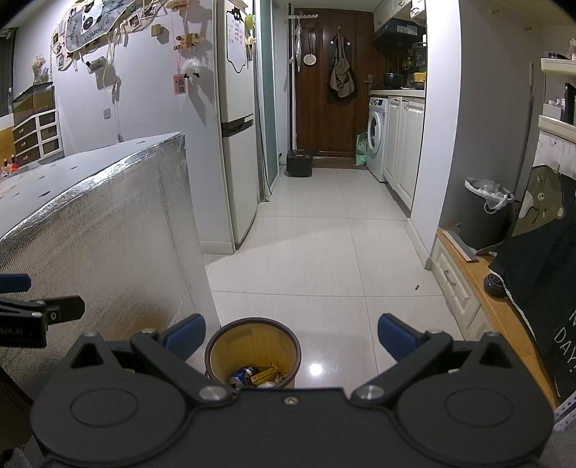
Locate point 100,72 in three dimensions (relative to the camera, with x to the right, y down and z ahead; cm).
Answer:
(-103.7, -94.7, 90.7)

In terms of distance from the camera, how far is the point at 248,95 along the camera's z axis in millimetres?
1352

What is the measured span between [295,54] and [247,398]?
10.150ft

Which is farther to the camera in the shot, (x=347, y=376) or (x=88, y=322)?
(x=347, y=376)

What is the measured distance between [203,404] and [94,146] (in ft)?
5.587

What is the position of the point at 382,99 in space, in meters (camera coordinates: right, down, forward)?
(0.813, -1.379, 2.088)

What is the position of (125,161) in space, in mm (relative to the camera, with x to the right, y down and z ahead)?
(-304, -159, 396)

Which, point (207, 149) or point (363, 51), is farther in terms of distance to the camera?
point (363, 51)

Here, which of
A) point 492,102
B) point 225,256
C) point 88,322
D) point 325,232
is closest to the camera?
point 88,322

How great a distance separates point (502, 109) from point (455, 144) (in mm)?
315

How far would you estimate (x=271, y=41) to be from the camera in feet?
5.961

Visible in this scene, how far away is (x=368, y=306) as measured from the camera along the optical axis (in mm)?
1121

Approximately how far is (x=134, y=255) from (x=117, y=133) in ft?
3.666

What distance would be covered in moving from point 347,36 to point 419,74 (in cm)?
173.1

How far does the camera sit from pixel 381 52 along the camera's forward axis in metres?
2.387

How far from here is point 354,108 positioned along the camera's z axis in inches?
110.15

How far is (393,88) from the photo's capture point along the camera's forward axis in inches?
88.76

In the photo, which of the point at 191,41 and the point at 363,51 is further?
the point at 363,51

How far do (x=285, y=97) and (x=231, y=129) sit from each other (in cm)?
180.1

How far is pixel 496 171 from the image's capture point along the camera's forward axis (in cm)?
94.9

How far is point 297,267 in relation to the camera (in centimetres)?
137.2

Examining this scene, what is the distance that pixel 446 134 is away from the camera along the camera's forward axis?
1.028 metres

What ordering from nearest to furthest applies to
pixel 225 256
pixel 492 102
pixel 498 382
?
1. pixel 498 382
2. pixel 492 102
3. pixel 225 256
